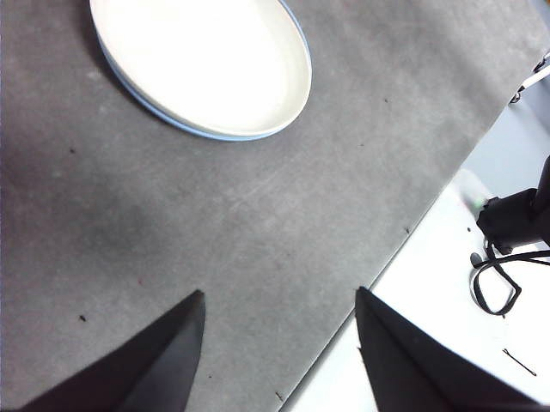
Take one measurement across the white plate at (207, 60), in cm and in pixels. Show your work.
Physical span ≈ 18.8 cm
Opposite edges: (113, 70), (311, 70)
Span in the image = 311 - 113 = 198 px
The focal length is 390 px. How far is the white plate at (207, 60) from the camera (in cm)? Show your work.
Distance from the camera = focal length · physical span / span in the image = 390 · 18.8 / 198 = 37.0 cm
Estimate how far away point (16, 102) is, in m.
0.285
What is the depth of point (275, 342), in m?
0.324
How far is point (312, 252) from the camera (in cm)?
36.5
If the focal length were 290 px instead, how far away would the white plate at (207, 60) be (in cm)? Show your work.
Distance from the camera = focal length · physical span / span in the image = 290 · 18.8 / 198 = 27.5 cm
